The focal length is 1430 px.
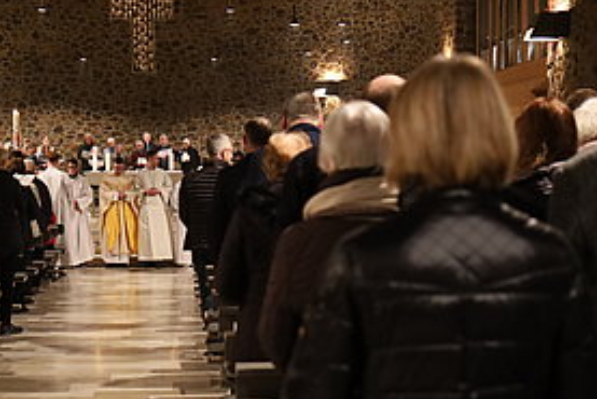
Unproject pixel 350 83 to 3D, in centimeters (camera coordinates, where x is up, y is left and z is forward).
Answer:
(198, -88, 2449)

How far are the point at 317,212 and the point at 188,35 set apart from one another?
22.5 meters

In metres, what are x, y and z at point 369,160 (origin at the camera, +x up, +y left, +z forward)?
(0.08, -0.15, 3.05)

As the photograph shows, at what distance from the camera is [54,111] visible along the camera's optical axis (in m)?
25.0

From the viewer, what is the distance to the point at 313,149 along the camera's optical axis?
4.36 meters

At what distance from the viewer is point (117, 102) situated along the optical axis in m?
25.2

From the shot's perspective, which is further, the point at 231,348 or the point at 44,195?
the point at 44,195

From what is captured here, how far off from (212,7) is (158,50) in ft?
3.95

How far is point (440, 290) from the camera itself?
6.57 ft

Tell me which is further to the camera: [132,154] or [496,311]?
[132,154]

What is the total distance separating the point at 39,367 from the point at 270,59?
16.0 metres

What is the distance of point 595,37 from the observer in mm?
12747

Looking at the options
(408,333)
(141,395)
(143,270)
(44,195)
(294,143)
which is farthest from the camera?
(143,270)

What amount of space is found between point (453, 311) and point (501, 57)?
16.4 meters

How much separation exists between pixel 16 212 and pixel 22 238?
1.43 feet

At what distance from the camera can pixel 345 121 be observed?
9.99 ft

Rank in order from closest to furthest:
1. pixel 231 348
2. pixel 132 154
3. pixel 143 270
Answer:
1. pixel 231 348
2. pixel 143 270
3. pixel 132 154

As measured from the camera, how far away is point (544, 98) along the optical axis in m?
4.11

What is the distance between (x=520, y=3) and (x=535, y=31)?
3310 millimetres

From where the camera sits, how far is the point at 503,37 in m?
18.1

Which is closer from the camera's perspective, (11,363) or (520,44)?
(11,363)

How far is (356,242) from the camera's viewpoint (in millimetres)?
2028

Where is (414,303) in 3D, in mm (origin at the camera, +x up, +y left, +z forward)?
(-145, -164, 2002)
